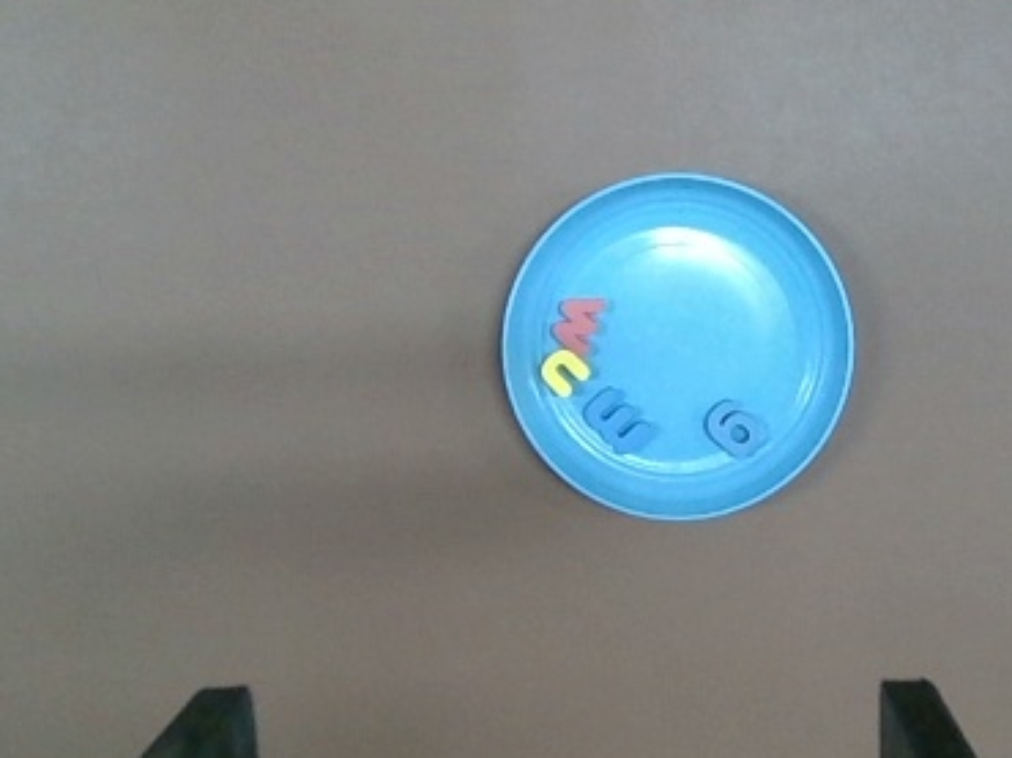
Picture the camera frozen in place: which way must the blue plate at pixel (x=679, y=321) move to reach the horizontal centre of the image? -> left
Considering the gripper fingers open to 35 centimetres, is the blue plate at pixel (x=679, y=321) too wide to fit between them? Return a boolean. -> false
